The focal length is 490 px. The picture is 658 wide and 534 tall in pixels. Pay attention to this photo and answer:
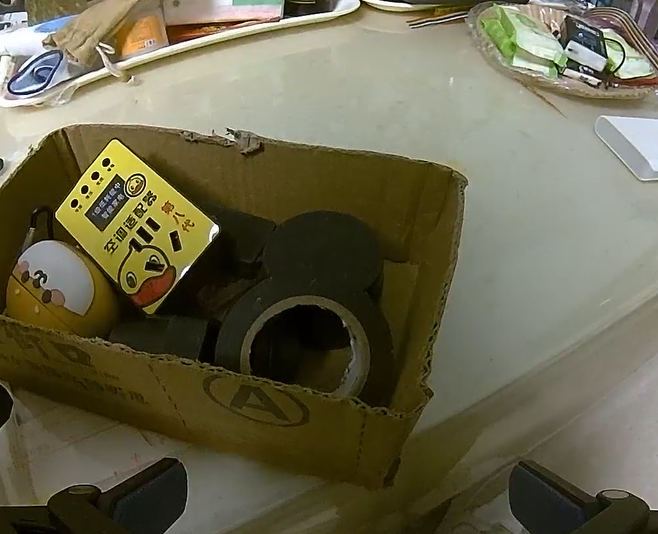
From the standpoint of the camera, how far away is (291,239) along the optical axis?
23.8 centimetres

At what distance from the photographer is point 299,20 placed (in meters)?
0.505

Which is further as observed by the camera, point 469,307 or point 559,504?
point 469,307

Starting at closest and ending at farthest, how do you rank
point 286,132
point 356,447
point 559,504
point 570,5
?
point 559,504
point 356,447
point 286,132
point 570,5

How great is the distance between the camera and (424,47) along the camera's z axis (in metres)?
0.507

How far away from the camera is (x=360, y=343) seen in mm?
199

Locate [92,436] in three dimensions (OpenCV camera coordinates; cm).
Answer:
(-11.9, 7.9, 21.5)

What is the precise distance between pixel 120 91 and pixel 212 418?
386 mm

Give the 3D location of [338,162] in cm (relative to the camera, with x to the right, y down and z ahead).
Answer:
(0.4, -5.3, 24.5)

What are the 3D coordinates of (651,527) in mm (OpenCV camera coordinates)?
(59, 45, 66)

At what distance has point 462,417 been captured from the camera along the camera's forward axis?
0.234 metres

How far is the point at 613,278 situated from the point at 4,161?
0.504 metres

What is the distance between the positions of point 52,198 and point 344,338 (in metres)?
0.194

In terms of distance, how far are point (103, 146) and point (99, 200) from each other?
5.4 centimetres

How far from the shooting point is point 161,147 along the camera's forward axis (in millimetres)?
259

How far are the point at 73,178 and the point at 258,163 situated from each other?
0.126 m

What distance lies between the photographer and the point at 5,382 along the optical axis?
0.230m

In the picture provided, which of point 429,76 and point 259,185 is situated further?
point 429,76

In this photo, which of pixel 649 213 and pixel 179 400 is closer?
pixel 179 400

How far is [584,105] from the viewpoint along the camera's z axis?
17.59 inches

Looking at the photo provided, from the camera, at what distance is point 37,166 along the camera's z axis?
24.9 cm

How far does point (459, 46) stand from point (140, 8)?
344 mm

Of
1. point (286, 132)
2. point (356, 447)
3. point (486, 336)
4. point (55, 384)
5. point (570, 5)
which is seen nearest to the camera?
point (356, 447)
